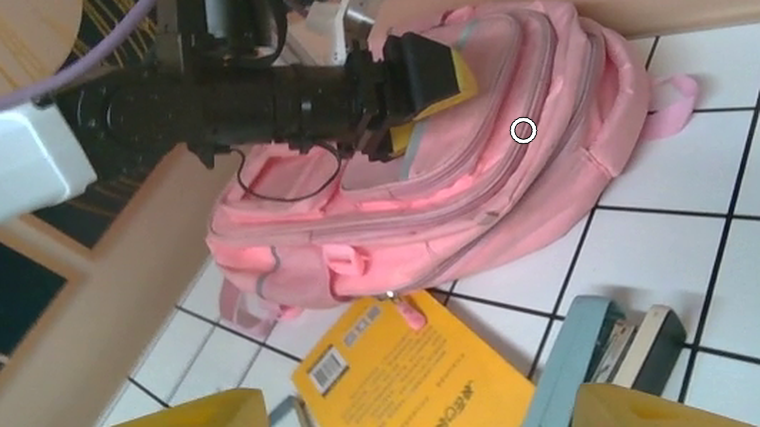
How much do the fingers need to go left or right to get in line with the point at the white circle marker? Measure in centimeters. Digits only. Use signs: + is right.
8.5
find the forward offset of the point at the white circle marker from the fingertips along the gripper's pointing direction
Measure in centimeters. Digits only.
34.7
